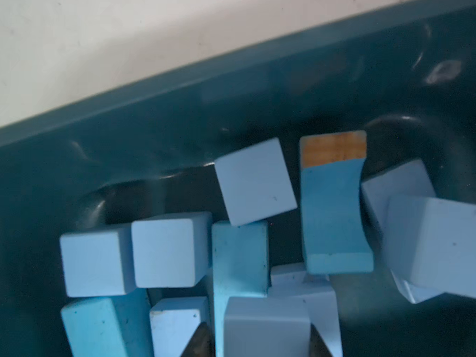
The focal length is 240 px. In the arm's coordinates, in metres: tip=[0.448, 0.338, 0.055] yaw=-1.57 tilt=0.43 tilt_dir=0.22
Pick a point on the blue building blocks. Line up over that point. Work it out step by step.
Blue building blocks: pixel (171, 248)
Where the gripper would land: (259, 337)
Error right in the image ~ -0.043 m
Error up in the image ~ 0.029 m
Image right, in the arm's axes = (cos(yaw), sin(yaw)) = (cos(-1.57), sin(-1.57)) = (0.001, -1.000)
Image up, in the arm's axes = (-sin(yaw), cos(yaw)) = (1.000, 0.001)
Move = error right * image right + error up * image up = -0.043 * (0.001, -1.000) + 0.029 * (1.000, 0.001) = (0.029, 0.043) m
Target = tip + move = (0.448, 0.338) + (0.029, 0.043) = (0.477, 0.381) m
Distance to move = sqrt(0.029**2 + 0.043**2) = 0.052 m
Lined up to begin with (within 0.02 m)? 0.052 >= 0.02, so no
